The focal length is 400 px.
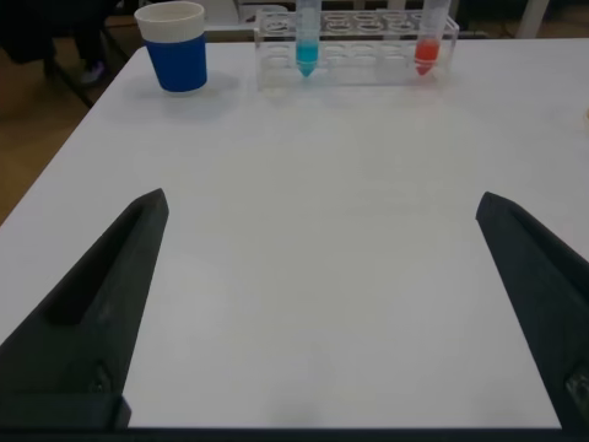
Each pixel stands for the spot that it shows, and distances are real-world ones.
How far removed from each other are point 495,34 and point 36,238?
3.121m

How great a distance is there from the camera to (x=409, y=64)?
49.9 centimetres

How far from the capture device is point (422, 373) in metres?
0.227

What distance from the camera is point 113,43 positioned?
6.883 ft

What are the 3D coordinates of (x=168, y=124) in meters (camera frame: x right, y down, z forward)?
(-0.138, -0.106, 0.433)

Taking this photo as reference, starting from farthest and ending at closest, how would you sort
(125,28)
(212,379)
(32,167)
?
1. (125,28)
2. (32,167)
3. (212,379)

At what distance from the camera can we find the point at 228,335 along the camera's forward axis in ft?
0.806

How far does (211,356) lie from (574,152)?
0.391 meters

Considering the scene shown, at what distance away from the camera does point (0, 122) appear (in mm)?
1874

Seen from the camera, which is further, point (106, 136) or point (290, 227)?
point (106, 136)

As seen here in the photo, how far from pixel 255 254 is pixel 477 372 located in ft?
0.532

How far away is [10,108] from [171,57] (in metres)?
2.046

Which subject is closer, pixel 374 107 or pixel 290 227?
pixel 290 227

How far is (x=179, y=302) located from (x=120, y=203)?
0.125 m

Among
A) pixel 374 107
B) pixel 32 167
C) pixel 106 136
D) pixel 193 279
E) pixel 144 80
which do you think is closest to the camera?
pixel 193 279

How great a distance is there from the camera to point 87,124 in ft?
1.424

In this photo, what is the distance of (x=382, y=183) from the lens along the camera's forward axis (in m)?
0.356

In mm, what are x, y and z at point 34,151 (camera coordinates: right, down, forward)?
(-1119, -299, 1687)

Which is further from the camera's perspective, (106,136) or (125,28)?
(125,28)

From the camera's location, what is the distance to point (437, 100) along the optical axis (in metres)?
0.473

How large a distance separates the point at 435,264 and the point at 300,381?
0.130 metres

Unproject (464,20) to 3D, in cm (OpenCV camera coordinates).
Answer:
(118.6, -139.9, 274.9)

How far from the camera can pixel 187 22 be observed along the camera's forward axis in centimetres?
41.8
